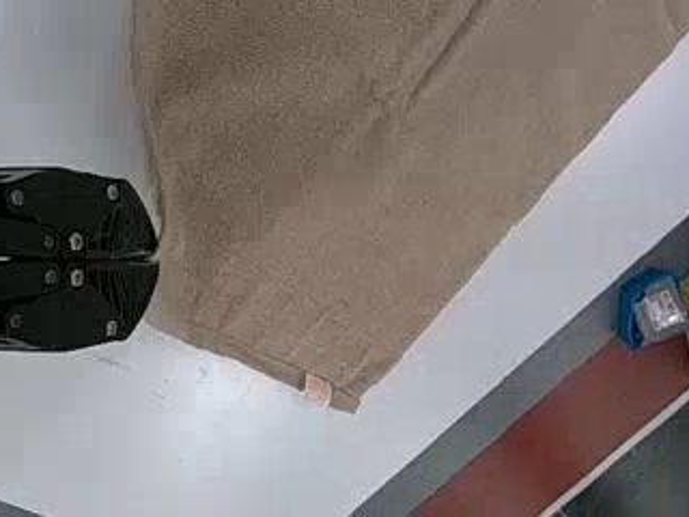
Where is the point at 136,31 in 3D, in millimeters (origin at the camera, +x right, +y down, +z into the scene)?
(-110, -120, 238)

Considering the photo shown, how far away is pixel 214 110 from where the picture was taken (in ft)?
0.87

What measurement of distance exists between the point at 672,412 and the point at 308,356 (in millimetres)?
2967

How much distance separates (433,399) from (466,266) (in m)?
0.15

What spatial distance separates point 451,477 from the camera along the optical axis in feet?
6.75

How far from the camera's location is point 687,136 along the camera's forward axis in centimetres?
44.3

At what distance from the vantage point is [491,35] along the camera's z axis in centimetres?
32.2

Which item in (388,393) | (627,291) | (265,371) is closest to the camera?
(265,371)

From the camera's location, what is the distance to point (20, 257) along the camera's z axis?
0.13 metres

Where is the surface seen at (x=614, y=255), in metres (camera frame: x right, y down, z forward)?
(0.265, -0.003, 0.475)

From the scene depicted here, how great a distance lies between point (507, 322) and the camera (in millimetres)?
456

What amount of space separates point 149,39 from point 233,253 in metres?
0.13

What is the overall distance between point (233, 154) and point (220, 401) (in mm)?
199

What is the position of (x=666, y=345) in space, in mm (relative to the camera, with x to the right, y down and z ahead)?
(1529, 416, 2313)

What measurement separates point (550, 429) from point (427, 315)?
2.15m

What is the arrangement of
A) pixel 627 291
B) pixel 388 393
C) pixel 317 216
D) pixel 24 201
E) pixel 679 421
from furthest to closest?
1. pixel 679 421
2. pixel 627 291
3. pixel 388 393
4. pixel 317 216
5. pixel 24 201

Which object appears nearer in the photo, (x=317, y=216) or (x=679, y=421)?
(x=317, y=216)

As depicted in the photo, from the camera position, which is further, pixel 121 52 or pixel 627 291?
pixel 627 291

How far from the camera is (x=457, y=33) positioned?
31.1 cm

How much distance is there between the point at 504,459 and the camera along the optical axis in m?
2.18

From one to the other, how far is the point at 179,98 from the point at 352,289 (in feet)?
0.61

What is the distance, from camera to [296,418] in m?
0.40
